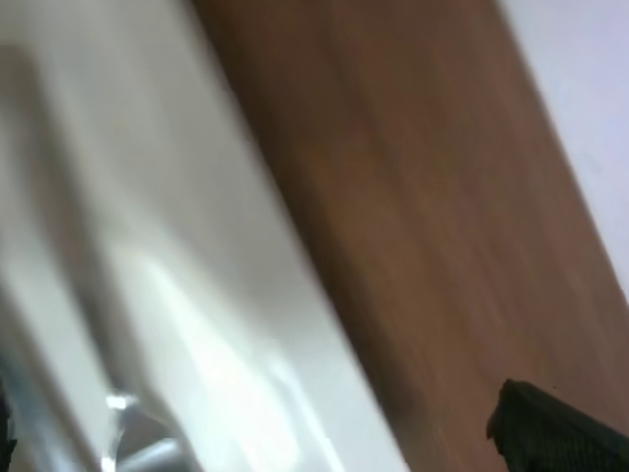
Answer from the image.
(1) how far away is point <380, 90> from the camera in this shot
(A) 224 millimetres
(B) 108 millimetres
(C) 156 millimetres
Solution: (A) 224 millimetres
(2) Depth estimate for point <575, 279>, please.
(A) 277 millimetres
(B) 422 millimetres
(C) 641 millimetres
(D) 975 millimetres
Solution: (A) 277 millimetres
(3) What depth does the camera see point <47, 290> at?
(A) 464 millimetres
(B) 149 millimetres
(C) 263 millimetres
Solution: (B) 149 millimetres
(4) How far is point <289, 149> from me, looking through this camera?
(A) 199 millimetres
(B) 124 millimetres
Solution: (A) 199 millimetres
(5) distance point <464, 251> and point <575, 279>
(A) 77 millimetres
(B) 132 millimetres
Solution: (A) 77 millimetres
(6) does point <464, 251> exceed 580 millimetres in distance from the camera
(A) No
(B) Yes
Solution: (A) No
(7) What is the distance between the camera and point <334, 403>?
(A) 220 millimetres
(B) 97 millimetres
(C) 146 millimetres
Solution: (C) 146 millimetres
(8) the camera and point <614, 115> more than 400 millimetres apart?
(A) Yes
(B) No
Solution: (B) No
